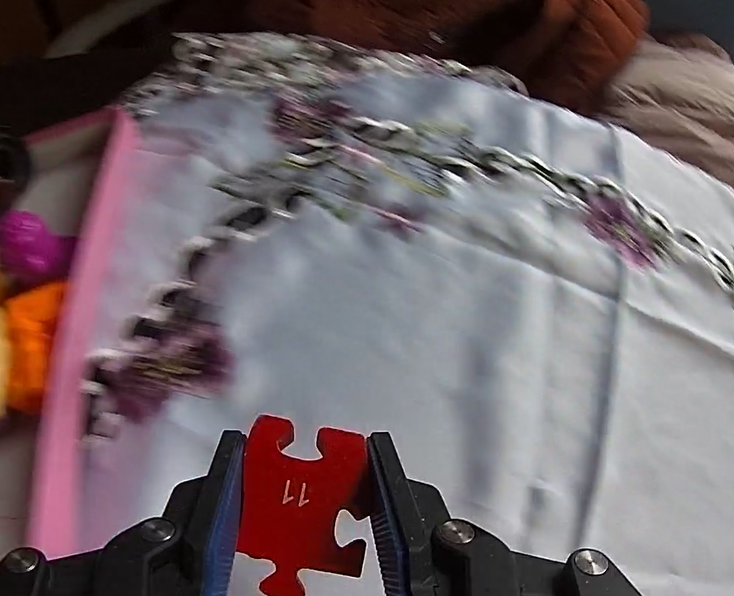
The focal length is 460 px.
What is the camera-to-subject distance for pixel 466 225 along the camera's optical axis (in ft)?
0.834

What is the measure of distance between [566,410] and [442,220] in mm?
123

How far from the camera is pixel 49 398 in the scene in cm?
14.0

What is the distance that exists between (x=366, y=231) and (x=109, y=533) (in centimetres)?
19.3

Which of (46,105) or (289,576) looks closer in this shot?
(289,576)

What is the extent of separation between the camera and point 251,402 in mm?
182

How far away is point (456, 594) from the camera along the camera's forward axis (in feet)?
0.213

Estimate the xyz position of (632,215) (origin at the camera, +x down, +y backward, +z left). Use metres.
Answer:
(-0.059, -0.278, -0.189)

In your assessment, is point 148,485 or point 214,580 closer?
point 214,580

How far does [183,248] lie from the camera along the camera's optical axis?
240 millimetres

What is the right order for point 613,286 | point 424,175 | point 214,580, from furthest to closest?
point 424,175, point 613,286, point 214,580

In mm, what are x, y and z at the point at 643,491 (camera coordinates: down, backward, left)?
(87, -172, -134)

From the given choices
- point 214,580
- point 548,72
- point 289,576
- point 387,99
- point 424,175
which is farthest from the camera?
point 548,72

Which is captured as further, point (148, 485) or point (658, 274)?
point (658, 274)

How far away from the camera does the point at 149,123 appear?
31.3 centimetres

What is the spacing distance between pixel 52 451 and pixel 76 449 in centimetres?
2.2

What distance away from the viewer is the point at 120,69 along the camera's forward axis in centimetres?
39.3

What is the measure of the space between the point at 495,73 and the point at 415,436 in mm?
364

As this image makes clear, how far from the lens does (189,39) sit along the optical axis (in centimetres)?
35.8

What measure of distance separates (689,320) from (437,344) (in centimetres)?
17.3

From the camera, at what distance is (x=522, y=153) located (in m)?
0.305

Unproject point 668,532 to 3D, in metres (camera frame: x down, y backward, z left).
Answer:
(0.106, -0.159, -0.148)

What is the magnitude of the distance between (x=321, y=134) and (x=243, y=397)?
196 mm
